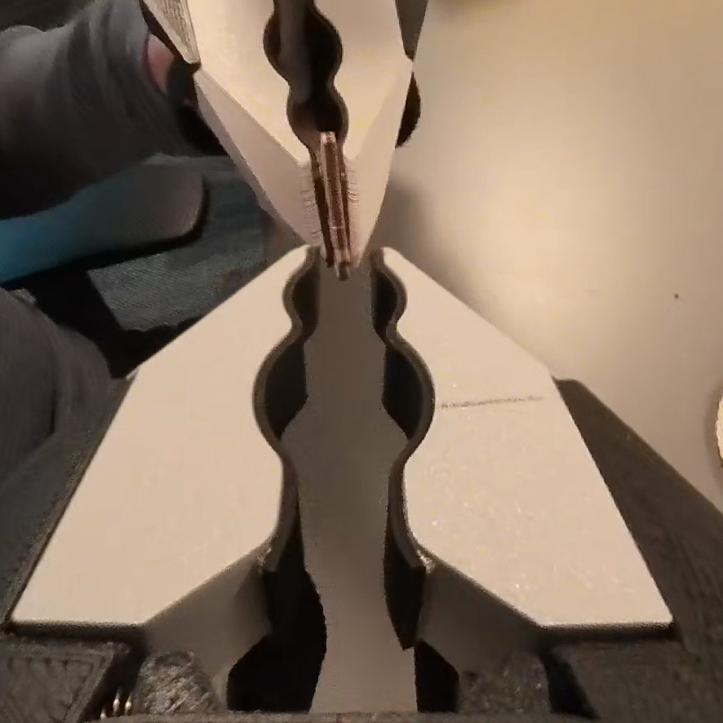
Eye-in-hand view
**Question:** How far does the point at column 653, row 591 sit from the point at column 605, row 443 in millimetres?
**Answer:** 21 millimeters

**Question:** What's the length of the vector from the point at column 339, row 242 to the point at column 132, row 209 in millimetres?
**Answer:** 372 millimeters

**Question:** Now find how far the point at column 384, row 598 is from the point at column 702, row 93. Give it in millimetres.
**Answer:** 243 millimeters

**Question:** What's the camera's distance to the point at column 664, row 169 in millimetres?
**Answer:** 265 millimeters

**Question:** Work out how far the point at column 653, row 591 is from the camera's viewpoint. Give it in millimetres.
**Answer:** 70 millimeters

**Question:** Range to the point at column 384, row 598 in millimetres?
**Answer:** 223 millimeters

